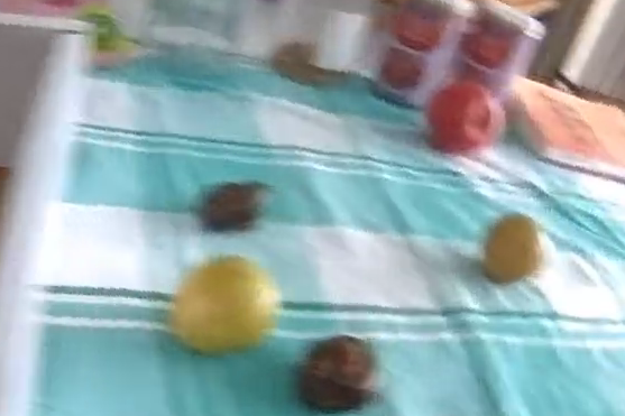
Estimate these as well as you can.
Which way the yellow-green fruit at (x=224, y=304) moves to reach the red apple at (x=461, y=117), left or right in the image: right.
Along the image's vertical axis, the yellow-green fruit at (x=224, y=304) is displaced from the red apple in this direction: down.
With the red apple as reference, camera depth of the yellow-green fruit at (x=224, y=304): closer.
